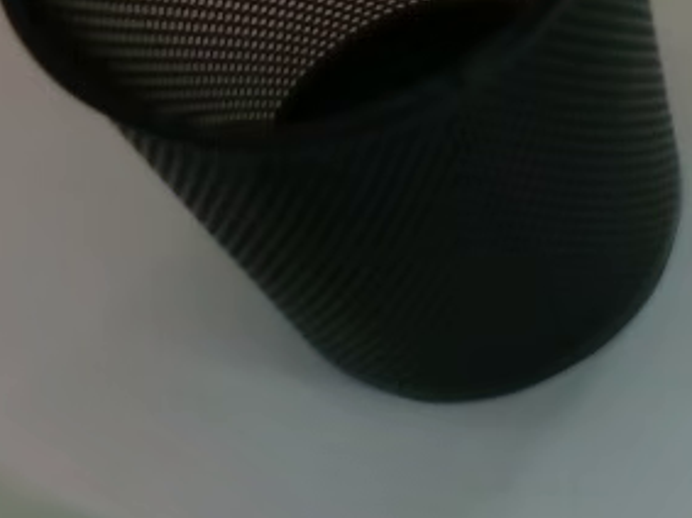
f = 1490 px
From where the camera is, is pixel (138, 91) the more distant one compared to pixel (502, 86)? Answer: Yep.
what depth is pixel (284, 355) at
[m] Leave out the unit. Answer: 0.273
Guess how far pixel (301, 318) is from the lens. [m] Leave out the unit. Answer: 0.245
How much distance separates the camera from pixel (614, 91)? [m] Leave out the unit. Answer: 0.203
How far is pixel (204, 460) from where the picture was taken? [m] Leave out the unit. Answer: 0.269
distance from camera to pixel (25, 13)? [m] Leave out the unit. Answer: 0.185
